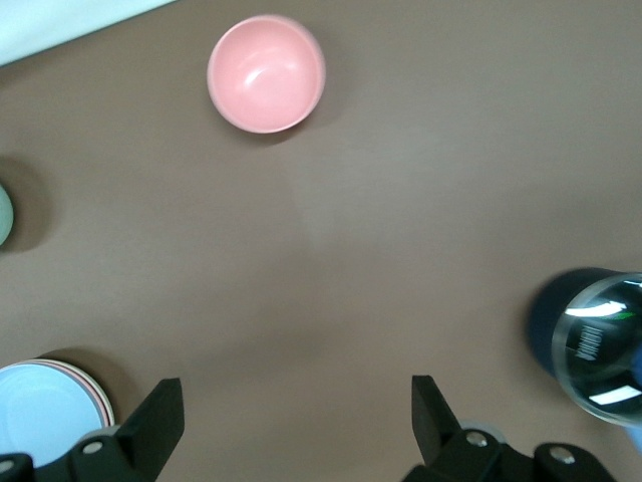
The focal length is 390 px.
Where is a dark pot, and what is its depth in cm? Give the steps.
Position in the image: (591, 341)
Edge pixels: (584, 268), (584, 408)
Size in the image = 408 - 268 = 140 px
Actual size ≈ 16.8 cm
Depth = focal length × actual size / size in the image = 390 × 16.8 / 140 = 46.8 cm
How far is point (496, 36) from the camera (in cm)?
49.2
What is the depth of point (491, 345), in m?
0.53
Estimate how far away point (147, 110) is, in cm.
52.2
